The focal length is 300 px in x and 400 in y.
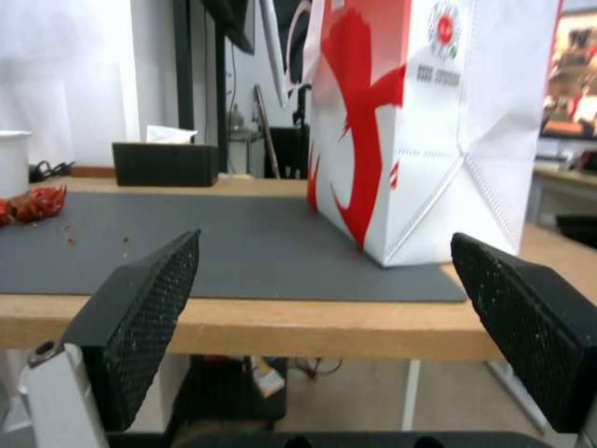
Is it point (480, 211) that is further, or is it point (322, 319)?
point (480, 211)

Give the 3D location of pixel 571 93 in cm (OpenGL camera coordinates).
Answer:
(100.2, 37.5, -108.3)

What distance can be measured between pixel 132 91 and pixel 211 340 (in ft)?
2.601

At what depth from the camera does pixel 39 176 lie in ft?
2.459

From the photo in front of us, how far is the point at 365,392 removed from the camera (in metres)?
1.369

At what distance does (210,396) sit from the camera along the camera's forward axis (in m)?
1.204

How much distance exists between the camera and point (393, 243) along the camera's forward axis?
12.28 inches

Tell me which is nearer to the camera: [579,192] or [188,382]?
[579,192]

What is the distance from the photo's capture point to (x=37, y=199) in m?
0.454

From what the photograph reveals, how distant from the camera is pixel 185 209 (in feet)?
1.756

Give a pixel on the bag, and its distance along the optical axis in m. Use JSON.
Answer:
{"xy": [430, 125], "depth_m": 0.297}

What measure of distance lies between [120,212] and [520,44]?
1.901 feet

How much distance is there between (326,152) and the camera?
41.9 cm

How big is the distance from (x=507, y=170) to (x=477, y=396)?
4.390ft

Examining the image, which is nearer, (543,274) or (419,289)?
(543,274)

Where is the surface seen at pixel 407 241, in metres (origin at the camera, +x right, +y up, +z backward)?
(0.115, -0.010, -0.315)

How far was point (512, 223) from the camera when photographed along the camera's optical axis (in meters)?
0.340

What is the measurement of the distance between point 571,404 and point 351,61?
0.322 m
